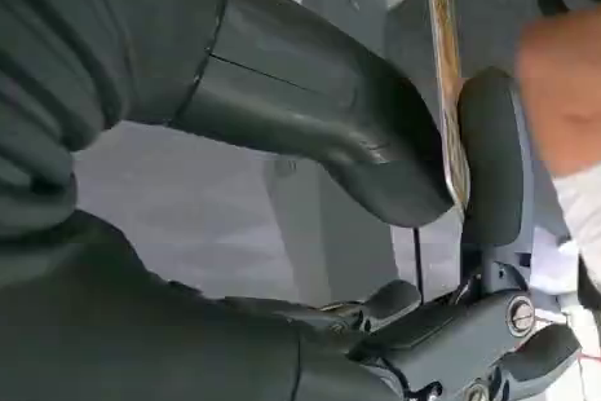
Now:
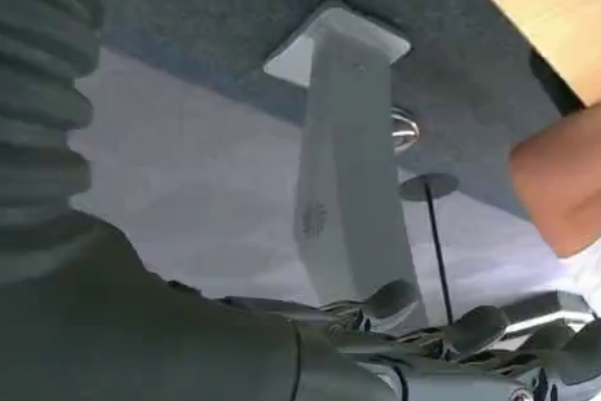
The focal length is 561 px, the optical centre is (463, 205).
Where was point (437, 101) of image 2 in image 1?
[431, 60]
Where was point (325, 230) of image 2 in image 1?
[297, 166]
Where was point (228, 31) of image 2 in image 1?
out of view
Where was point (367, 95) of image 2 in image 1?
[359, 33]
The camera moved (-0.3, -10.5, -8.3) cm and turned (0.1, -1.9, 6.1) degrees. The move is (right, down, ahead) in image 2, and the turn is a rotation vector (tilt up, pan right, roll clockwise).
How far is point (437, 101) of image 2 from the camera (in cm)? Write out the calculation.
Match in image 1: (431, 60)
Lens distortion: small
Corrected for the turn = (431, 60) rotated by (-0.1, 1.9, -6.1) degrees = (434, 65)
Disparity in y = 65 - 101 = -36 px
Pixels from centre = 65 - 205 = -140 px
Depth = (focal length * move down - pixels from centre * move ahead) / disparity = (561 * (-10.5) - (-140) * (-8.3)) / (-36) = (-5890.5 - 1162) / (-36) = -7052.5 / (-36) = 195.9 cm
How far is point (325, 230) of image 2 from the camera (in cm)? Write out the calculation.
Match in image 1: (297, 166)
Lens distortion: small
Corrected for the turn = (297, 166) rotated by (-0.1, 1.9, -6.1) degrees = (314, 184)
Disparity in y = 184 - 230 = -46 px
Pixels from centre = 184 - 205 = -21 px
Depth = (focal length * move down - pixels from centre * move ahead) / disparity = (561 * (-10.5) - (-21) * (-8.3)) / (-46) = (-5890.5 - 174.3) / (-46) = -6064.8 / (-46) = 131.8 cm
